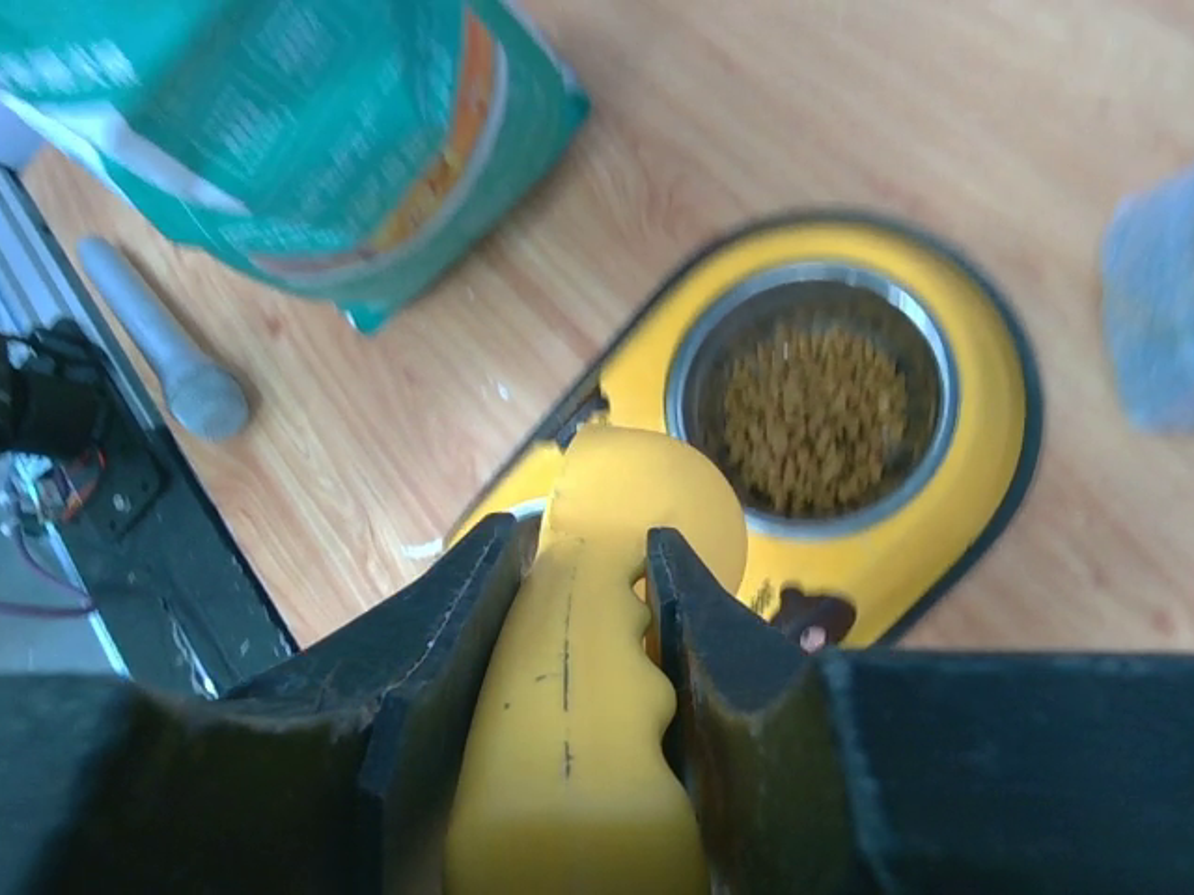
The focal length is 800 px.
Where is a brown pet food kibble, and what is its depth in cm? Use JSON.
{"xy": [816, 386], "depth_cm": 40.0}
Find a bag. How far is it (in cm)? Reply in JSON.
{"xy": [321, 135], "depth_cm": 30.8}
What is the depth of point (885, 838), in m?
0.030
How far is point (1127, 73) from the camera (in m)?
0.387
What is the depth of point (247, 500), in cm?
55.1
